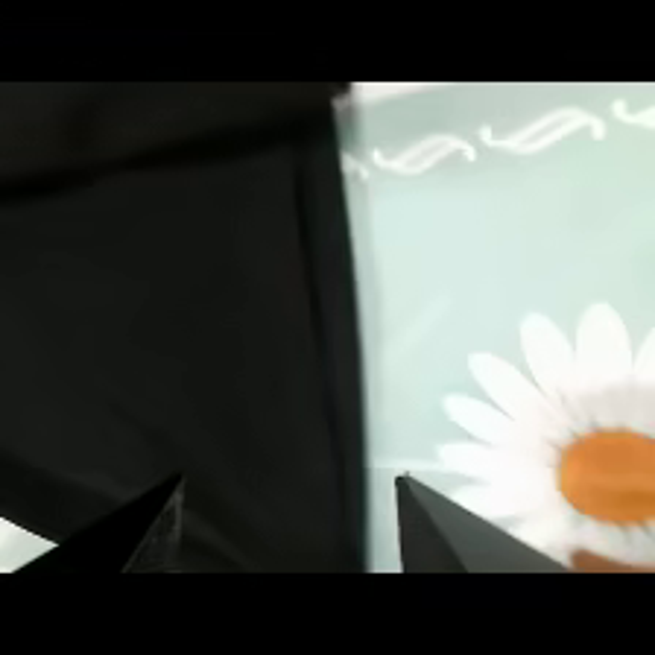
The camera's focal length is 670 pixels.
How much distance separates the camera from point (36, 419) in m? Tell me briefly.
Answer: About 0.355 m.
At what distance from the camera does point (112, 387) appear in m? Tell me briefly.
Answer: 0.327 m, roughly.
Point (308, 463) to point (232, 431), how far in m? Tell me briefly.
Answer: That's roughly 0.038 m.
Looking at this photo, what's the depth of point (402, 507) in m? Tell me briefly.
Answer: 0.186 m from the camera.
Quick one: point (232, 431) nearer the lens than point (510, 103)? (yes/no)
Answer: no
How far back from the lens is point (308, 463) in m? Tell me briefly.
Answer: Close to 0.287 m.
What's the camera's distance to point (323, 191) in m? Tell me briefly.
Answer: Roughly 0.229 m from the viewpoint.
